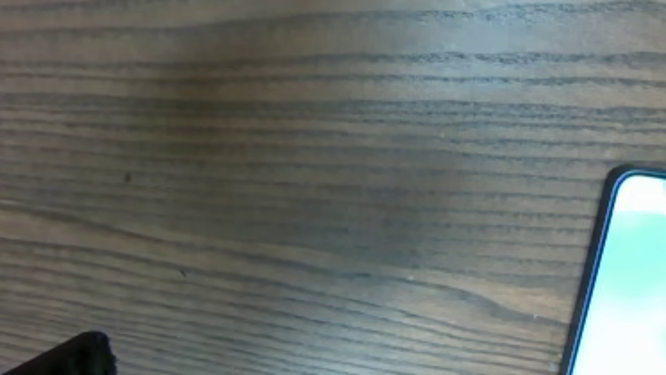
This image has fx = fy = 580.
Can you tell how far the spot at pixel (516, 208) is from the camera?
It's about 22.2 centimetres away.
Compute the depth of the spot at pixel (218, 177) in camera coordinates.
Roughly 22.5 centimetres.
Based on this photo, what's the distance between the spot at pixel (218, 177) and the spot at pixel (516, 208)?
They're about 11.5 centimetres apart.
